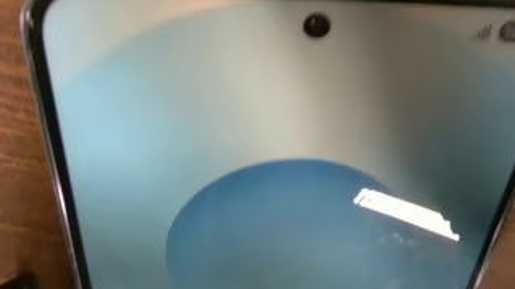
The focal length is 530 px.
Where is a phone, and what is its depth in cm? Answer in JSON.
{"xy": [291, 120], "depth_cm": 7.6}
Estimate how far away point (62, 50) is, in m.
0.066
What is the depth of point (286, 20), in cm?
6.7
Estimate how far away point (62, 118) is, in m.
0.071
